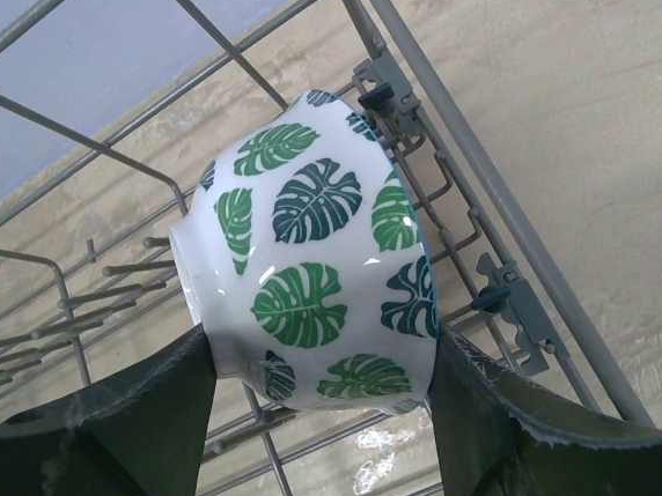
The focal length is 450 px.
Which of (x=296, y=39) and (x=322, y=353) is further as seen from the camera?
(x=296, y=39)

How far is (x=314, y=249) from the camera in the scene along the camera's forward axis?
11.8cm

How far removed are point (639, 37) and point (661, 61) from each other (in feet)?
0.062

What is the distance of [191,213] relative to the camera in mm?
139

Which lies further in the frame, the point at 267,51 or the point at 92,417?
the point at 267,51

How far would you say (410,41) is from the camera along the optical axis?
0.368 feet

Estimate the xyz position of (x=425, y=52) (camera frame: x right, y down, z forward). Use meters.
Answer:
(0.061, -0.127, 0.289)

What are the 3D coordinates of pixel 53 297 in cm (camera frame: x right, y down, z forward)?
(-22.5, 4.0, 37.1)

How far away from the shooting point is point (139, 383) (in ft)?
0.305

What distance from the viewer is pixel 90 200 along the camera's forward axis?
37.7 cm

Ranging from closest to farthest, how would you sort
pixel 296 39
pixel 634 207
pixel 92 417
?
pixel 92 417
pixel 634 207
pixel 296 39

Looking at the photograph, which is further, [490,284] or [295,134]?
[490,284]

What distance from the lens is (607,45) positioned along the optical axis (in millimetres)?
248

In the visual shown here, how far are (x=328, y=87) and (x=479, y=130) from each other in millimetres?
110

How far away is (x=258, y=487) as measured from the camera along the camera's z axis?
0.274 metres

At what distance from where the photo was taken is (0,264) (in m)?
0.403

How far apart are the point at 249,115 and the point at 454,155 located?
0.154 metres

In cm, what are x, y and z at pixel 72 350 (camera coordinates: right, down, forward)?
(-20.0, 8.0, 35.2)

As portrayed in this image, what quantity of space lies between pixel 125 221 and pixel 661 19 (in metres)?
0.377

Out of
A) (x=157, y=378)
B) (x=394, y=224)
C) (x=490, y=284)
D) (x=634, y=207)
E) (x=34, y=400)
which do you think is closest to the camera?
(x=157, y=378)

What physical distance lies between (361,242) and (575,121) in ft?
0.641

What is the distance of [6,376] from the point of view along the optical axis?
37.1 cm

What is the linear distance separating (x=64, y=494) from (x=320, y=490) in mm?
225
